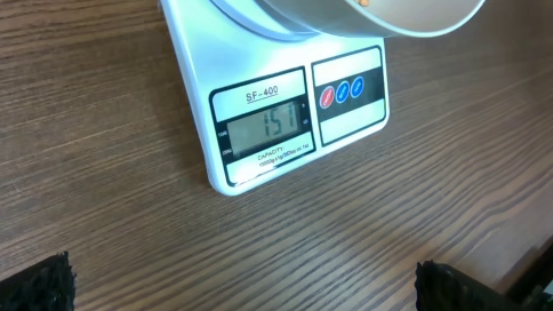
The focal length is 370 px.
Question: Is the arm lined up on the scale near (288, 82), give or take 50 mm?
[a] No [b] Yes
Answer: [b] Yes

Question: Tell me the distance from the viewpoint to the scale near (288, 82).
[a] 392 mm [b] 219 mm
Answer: [b] 219 mm

